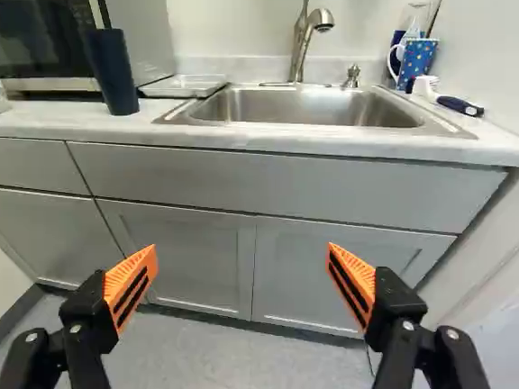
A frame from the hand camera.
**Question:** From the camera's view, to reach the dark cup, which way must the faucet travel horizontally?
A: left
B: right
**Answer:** A

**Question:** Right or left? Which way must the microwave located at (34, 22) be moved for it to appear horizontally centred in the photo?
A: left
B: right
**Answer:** B

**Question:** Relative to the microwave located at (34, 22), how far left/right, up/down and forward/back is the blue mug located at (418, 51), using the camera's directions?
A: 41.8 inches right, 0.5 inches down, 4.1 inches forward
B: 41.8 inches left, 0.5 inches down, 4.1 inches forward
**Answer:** A

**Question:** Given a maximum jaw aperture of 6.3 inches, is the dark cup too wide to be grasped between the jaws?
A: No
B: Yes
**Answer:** A

